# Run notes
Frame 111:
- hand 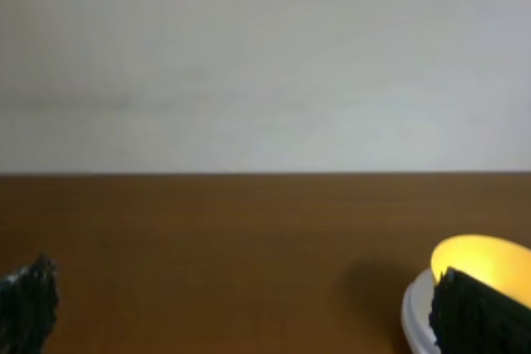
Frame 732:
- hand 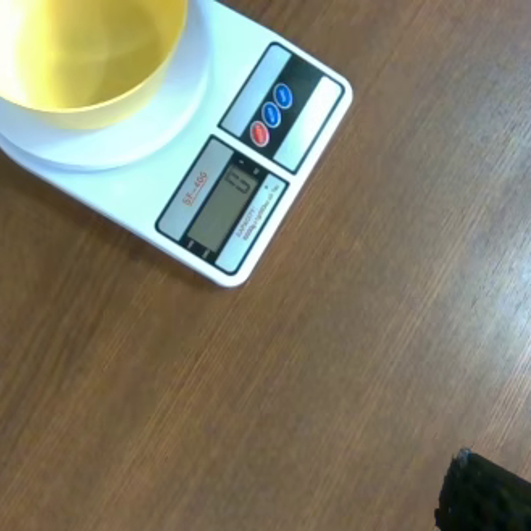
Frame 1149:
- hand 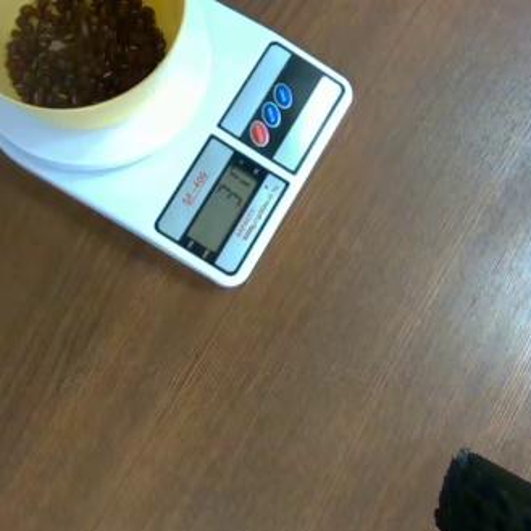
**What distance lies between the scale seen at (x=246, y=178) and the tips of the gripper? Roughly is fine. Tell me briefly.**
Approximately 24 cm.

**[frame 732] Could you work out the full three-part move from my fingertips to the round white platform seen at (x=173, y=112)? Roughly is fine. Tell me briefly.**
2 cm to the left, 3 cm up and 25 cm forward, gripper frame.

